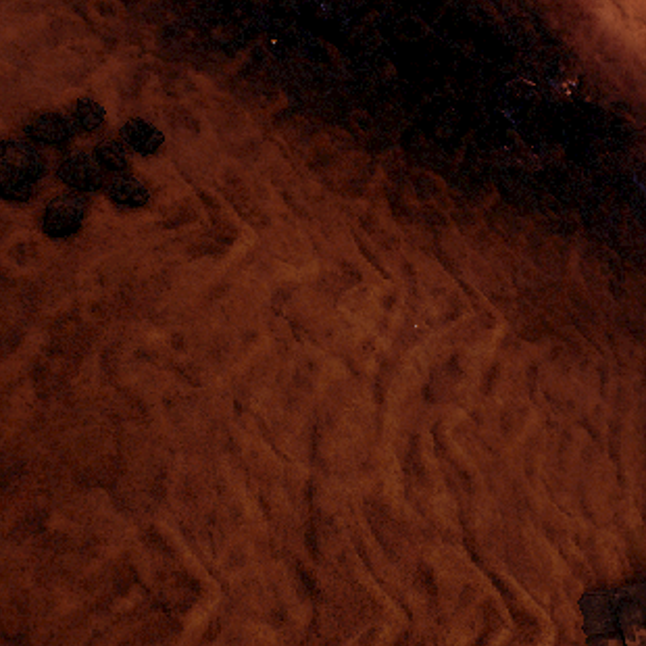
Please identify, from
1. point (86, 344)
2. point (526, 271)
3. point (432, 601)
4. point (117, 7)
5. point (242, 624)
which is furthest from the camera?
point (526, 271)

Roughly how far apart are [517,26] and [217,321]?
13.1 ft

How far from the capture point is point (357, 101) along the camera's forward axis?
367 cm

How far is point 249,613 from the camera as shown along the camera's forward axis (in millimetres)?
2176

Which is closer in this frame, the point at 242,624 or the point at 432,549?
the point at 242,624

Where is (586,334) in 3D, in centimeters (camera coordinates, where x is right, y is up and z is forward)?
(148, -6, 374)

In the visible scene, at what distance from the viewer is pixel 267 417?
2506 millimetres

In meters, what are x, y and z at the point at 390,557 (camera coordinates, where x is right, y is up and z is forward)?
(0.25, -0.86, 2.52)

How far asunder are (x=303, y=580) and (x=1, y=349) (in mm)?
1259

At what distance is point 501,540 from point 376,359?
903mm

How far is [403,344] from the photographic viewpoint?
3.03 m

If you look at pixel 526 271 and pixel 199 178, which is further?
pixel 526 271

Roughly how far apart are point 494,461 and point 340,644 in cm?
108

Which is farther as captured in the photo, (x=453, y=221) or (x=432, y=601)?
(x=453, y=221)

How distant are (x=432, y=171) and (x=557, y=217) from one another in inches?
38.7

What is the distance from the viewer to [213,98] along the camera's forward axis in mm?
3119

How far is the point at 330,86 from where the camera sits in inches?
143

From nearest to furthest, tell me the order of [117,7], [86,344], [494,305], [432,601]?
[86,344]
[432,601]
[117,7]
[494,305]

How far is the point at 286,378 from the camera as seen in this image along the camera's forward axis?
2625mm

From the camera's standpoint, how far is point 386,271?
3.17 meters

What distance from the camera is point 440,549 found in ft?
8.60

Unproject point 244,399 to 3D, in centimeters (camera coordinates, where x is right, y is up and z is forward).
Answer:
(-29, -28, 250)

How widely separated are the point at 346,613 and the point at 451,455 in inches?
32.4
